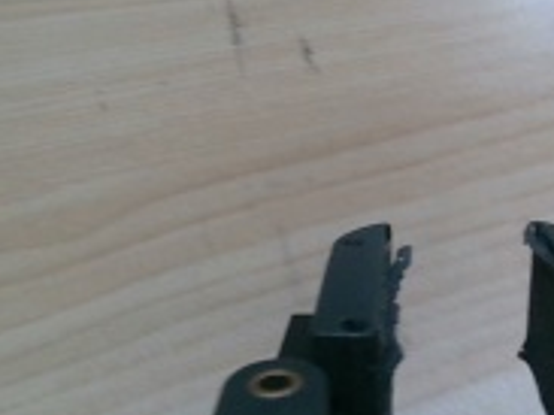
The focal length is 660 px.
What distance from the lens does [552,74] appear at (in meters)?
0.198

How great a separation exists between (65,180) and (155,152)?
2.5cm

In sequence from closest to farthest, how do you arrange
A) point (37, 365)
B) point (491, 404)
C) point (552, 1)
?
point (491, 404) → point (37, 365) → point (552, 1)

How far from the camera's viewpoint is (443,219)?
0.172m

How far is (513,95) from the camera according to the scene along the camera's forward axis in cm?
19.4

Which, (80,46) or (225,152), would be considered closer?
(225,152)

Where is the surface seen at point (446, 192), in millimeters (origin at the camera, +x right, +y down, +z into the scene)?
(47, -4, 177)

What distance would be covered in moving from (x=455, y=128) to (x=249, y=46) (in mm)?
72

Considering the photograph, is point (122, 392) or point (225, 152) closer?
point (122, 392)

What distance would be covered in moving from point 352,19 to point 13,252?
12.4cm

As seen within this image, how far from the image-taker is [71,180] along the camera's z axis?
0.195 m

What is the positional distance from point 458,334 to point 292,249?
0.048 meters

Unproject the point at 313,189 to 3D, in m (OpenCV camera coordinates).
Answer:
(0.011, -0.005, 0.183)

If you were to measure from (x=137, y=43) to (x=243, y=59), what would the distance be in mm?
35

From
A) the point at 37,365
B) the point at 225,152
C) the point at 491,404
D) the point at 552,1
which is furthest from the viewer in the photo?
the point at 552,1

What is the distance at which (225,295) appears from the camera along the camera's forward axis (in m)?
0.168

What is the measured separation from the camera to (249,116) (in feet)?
0.658

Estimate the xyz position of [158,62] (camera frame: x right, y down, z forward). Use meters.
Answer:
(-0.036, -0.045, 0.218)

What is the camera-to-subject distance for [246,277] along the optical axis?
170mm

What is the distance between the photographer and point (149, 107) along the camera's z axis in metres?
0.207

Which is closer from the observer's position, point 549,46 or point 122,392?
point 122,392

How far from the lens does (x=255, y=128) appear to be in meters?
0.198

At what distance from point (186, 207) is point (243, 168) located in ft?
0.064
